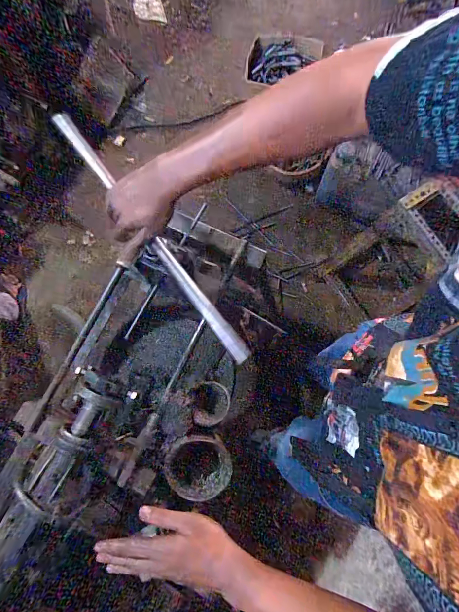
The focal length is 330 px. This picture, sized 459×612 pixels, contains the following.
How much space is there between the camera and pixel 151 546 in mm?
382

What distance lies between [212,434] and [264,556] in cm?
21.7

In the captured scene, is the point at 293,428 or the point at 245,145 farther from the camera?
the point at 293,428

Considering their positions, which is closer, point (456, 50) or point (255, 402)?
point (456, 50)

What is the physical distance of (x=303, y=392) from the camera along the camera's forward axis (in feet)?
2.24

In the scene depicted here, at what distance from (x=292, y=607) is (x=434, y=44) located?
50.9 cm

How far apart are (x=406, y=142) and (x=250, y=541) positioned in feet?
2.02

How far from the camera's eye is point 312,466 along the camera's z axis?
61.5 cm

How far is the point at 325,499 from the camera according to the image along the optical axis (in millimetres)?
575

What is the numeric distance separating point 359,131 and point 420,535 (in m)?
0.37

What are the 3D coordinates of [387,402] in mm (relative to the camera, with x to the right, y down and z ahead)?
(159, 98, 331)

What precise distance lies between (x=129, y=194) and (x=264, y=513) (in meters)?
0.57

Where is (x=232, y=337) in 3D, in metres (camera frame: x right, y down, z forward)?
(0.004, 0.043, 0.445)

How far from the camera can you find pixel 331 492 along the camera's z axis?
58.1 centimetres

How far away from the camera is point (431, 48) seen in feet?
0.76

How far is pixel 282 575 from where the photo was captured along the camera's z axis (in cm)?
36.4

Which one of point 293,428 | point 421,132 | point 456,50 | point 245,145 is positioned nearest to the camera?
point 456,50

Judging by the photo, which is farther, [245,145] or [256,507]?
[256,507]

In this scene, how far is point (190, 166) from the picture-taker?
41.8 cm

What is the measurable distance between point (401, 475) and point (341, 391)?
218 mm

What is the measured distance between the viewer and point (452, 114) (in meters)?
0.23

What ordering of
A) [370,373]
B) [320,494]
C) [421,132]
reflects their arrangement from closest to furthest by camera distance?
[421,132]
[370,373]
[320,494]

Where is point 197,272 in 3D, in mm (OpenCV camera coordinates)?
(-70, -74, 731)
